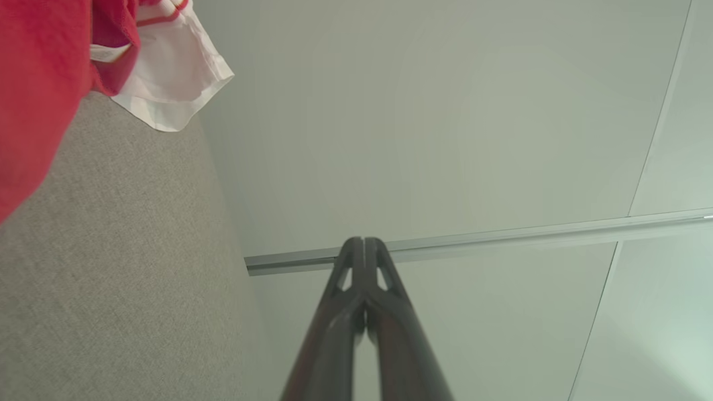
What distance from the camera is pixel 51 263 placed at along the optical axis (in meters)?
0.170

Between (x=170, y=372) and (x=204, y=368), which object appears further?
(x=204, y=368)

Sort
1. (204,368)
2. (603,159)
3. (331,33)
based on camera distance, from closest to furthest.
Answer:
(204,368) < (331,33) < (603,159)

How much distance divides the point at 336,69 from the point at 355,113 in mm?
84

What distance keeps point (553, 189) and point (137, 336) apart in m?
0.723

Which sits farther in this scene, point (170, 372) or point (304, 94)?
point (304, 94)

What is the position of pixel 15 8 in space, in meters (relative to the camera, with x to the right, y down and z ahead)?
(-0.110, -0.062, 0.103)

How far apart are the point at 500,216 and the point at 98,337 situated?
685 mm

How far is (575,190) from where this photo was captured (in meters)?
0.678

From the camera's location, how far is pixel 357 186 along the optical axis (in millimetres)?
683

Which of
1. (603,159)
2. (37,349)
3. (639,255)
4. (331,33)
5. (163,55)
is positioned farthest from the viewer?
(639,255)

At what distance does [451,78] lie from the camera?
583mm

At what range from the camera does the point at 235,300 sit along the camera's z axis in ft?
1.365

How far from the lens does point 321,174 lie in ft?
2.210

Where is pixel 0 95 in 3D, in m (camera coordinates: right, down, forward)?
(-0.101, -0.030, 0.093)

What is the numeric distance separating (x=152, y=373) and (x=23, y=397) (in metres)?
0.096

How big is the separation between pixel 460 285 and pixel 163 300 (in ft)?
2.193

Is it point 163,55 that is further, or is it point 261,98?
point 261,98

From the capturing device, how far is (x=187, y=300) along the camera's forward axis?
298 mm

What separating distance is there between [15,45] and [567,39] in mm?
681

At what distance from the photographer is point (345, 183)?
682 millimetres

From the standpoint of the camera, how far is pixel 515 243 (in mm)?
735

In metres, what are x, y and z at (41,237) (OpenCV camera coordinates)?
(-0.157, 0.018, 0.166)
